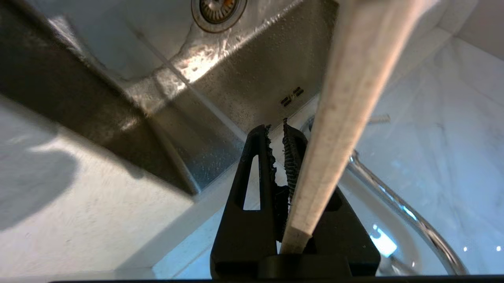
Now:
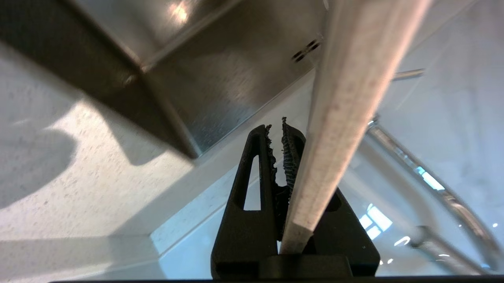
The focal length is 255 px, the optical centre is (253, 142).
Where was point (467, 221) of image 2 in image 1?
[439, 246]
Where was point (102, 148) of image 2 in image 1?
[119, 193]
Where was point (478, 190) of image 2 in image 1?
[452, 218]
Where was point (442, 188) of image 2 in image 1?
[417, 218]
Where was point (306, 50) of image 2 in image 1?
[292, 96]
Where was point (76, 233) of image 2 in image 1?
[87, 267]
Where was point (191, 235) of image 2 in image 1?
[191, 266]
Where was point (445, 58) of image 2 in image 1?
[417, 99]
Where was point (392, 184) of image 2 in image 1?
[376, 214]
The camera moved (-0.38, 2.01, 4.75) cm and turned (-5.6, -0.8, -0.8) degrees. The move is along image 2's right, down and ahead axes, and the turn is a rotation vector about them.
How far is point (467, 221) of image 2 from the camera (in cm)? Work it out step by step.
Same point in image 1: (439, 246)
Lens distortion: small
Corrected for the turn = (439, 246) rotated by (5.6, 0.8, 0.8) degrees = (437, 221)
Disparity in x = 437 − 467 = -30 px
Pixels from centre = 437 − 253 = 184 px
Depth = (focal length × move right − pixels from centre × move ahead) ÷ disparity = (255 × (-0.38) − 184 × 4.75) ÷ (-30) = (-96.9 − 874) ÷ (-30) = -970.9 ÷ (-30) = 32.4 cm
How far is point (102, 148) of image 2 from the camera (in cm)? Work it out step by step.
Same point in image 1: (119, 193)
Lens distortion: small
Corrected for the turn = (119, 193) rotated by (5.6, 0.8, 0.8) degrees = (125, 165)
Disparity in x = 125 − 102 = 23 px
Pixels from centre = 125 − 253 = -128 px
Depth = (focal length × move right − pixels from centre × move ahead) ÷ disparity = (255 × (-0.38) − (-128) × 4.75) ÷ 23 = (-96.9 − (-608)) ÷ 23 = 511.1 ÷ 23 = 22.2 cm
